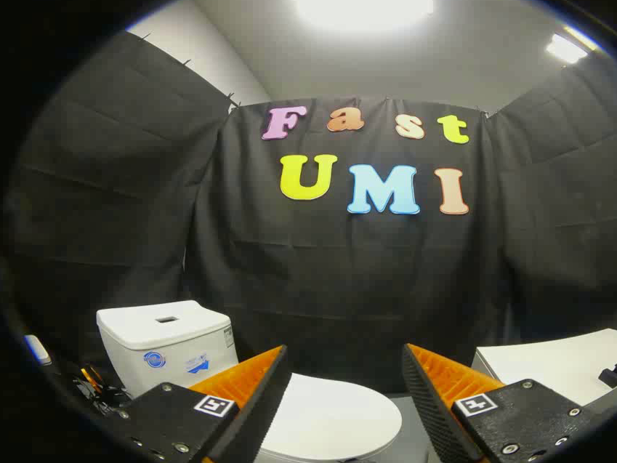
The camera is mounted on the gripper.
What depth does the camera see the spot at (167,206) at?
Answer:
approx. 1113 millimetres
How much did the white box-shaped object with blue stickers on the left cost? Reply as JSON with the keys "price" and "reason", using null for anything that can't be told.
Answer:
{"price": null, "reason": "The photo doesn't show what it cost."}
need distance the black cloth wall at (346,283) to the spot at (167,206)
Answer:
approx. 1031 millimetres
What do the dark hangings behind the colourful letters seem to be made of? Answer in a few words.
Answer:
Fabric, by the look of it
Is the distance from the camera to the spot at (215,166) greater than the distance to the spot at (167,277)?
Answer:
yes
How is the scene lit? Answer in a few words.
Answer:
Bright overhead ceiling lights
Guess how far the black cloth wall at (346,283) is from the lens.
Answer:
approx. 1067 millimetres
